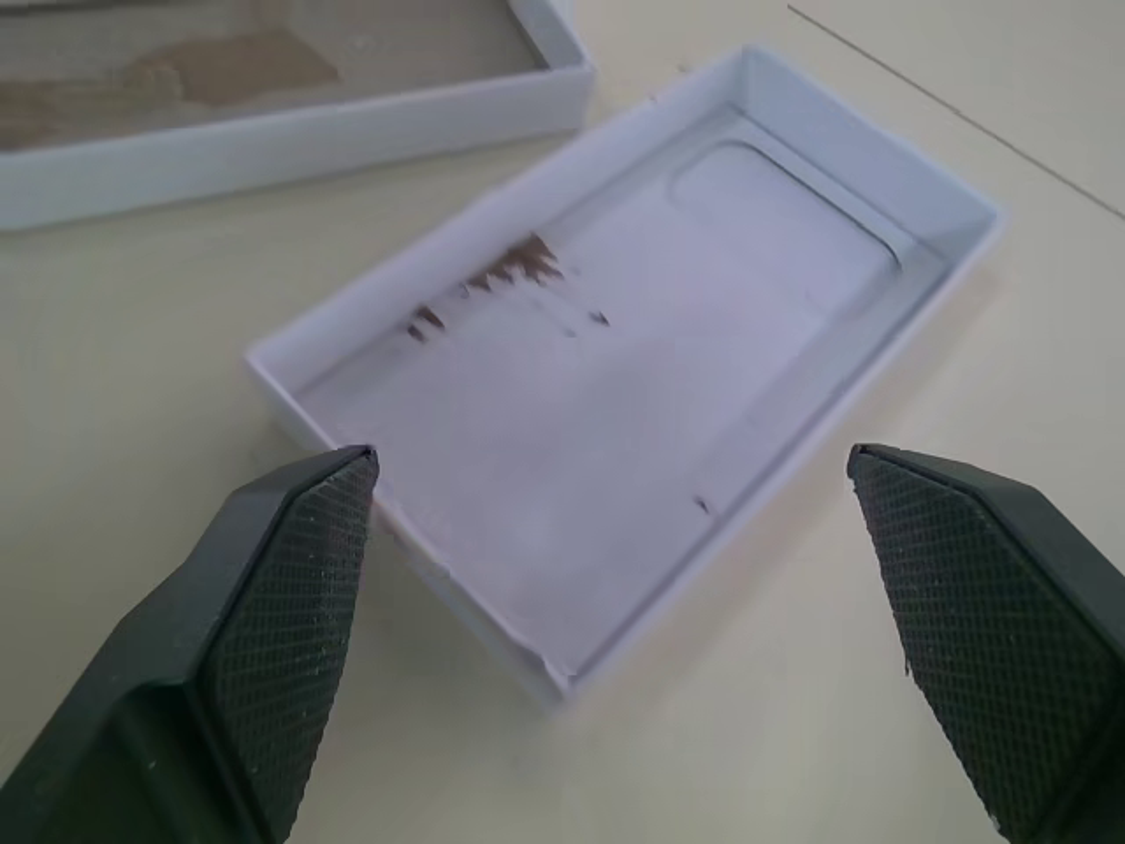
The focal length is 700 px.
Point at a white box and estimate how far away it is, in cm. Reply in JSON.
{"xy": [595, 396], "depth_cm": 18.4}
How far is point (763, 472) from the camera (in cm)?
18.1
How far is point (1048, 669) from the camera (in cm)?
6.3
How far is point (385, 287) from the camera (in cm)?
17.4
